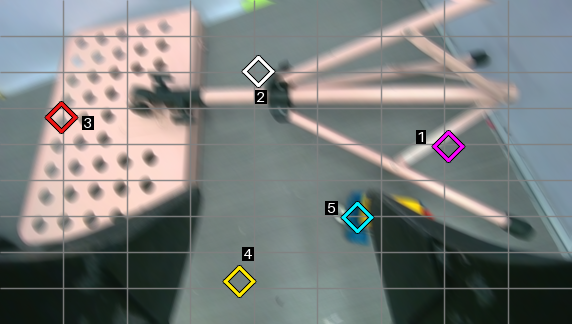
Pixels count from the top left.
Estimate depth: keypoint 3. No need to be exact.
50 cm

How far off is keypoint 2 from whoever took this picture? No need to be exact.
51 cm

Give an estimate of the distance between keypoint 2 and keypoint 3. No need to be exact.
35 cm

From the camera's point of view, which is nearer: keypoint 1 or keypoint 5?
keypoint 5

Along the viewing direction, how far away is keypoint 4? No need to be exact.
39 cm

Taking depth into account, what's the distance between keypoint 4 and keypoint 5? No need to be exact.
18 cm

